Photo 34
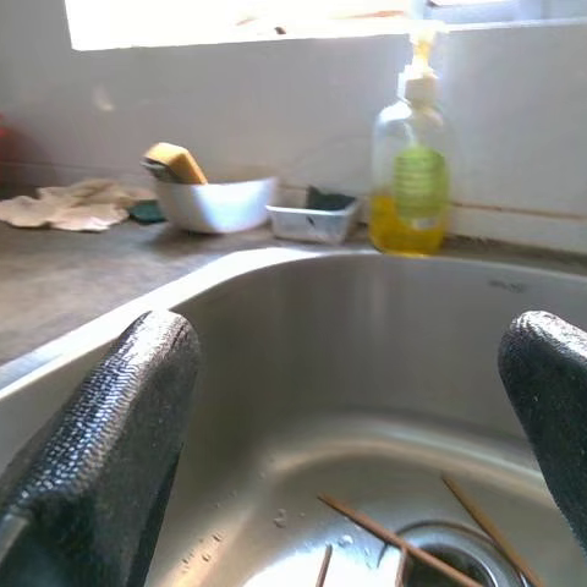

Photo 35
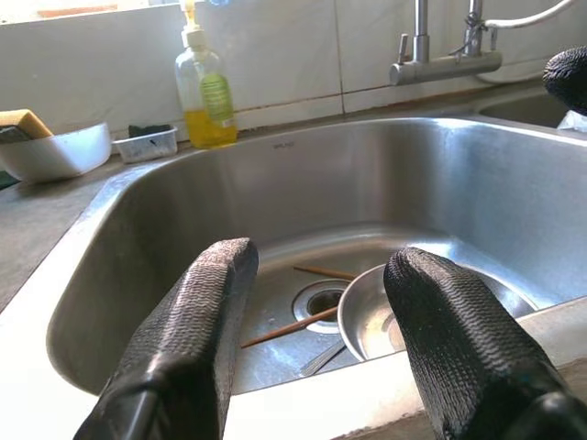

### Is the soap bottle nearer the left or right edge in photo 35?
left

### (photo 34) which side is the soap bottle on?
right

